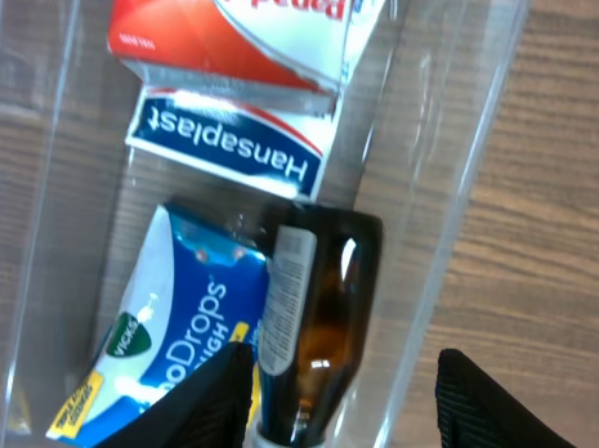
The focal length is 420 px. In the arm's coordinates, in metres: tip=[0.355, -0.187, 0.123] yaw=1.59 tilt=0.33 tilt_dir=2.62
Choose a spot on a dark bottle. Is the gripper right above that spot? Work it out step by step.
Dark bottle: pixel (329, 241)
Where the gripper would land: (314, 287)
Error right in the image ≈ 0.006 m
Error up in the image ≈ 0.016 m
Image right, in the arm's axes = (cos(yaw), sin(yaw)) = (cos(1.59), sin(1.59)) = (-0.019, 1.000)
Image up, in the arm's axes = (-sin(yaw), cos(yaw)) = (-1.000, -0.019)
Move = error right × image right + error up × image up = 0.006 × (-0.019, 1.000) + 0.016 × (-1.000, -0.019) = (-0.016, 0.006) m
Target = tip + move = (0.355, -0.187) + (-0.016, 0.006) = (0.339, -0.181) m
Distance to move = √((-0.016)² + 0.006²) = 0.017 m
Lined up (within 0.02 m)? 0.017 < 0.02, so yes
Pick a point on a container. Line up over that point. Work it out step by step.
Container: pixel (59, 192)
Where the gripper would land: (314, 287)
Error right in the image ≈ -0.114 m
Error up in the image ≈ 0.026 m
Image right, in the arm's axes = (cos(yaw), sin(yaw)) = (cos(1.59), sin(1.59)) = (-0.019, 1.000)
Image up, in the arm's axes = (-sin(yaw), cos(yaw)) = (-1.000, -0.019)
Move = error right × image right + error up × image up = -0.114 × (-0.019, 1.000) + 0.026 × (-1.000, -0.019) = (-0.024, -0.114) m
Target = tip + move = (0.355, -0.187) + (-0.024, -0.114) = (0.331, -0.301) m
Distance to move = √((-0.024)² + (-0.114)²) = 0.116 m
Already lined up (within 0.02 m)? 0.116 ≥ 0.02, so no
